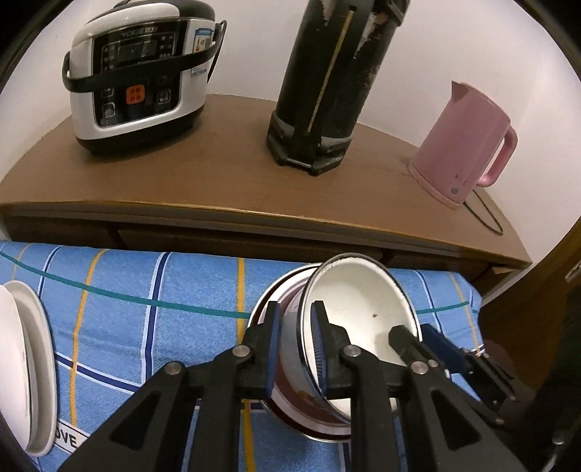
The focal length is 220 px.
Prompt: Depth of the pink kettle from the viewer? Measure in centimeters. Number only. Not visible? Then just say not visible.
Response: 27.0

Prompt: how far is the spot at pixel 160,88 from the spot at pixel 218,148 in real life
Measure in centimeters. Number only.
Response: 11.2

Prompt: Determine whether the spot at pixel 263,117 is positioned farther from the camera than the spot at pixel 292,437. True or false?
Response: True

Prompt: Which is farther away in this picture, the spot at pixel 321,134 or the blue checked cloth at 145,320? Not visible? Then just say not visible.
Response: spot at pixel 321,134

Prompt: Do you have the tall black thermos in sight? True or false?
Response: True

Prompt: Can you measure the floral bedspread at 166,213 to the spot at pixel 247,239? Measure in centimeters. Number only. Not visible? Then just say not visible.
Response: not visible

